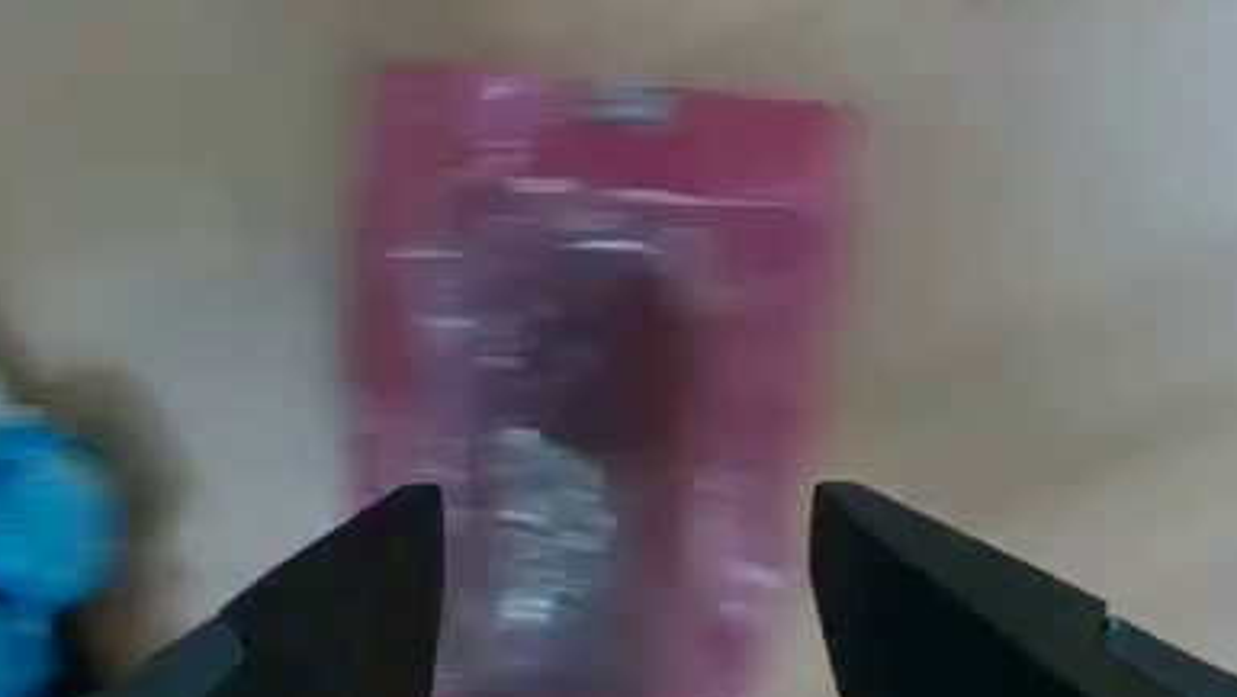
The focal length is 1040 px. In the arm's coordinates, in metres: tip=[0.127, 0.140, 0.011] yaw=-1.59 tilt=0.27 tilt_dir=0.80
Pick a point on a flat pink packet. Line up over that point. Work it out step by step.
Flat pink packet: pixel (589, 460)
Spot straight below the gripper: (663, 469)
Error right in the picture: about -0.009 m
Error up in the picture: about 0.001 m
Picture right, in the arm's axes = (cos(yaw), sin(yaw)) = (cos(-1.59), sin(-1.59)) = (-0.019, -1.000)
Picture up, in the arm's axes = (-sin(yaw), cos(yaw)) = (1.000, -0.019)
Move = error right * picture right + error up * picture up = -0.009 * (-0.019, -1.000) + 0.001 * (1.000, -0.019) = (0.001, 0.009) m
Target = tip + move = (0.127, 0.140) + (0.001, 0.009) = (0.128, 0.149) m
Length of the move = sqrt(0.001^2 + 0.009^2) = 0.009 m
Lined up before the move (within 0.02 m)? 0.009 < 0.02, so yes
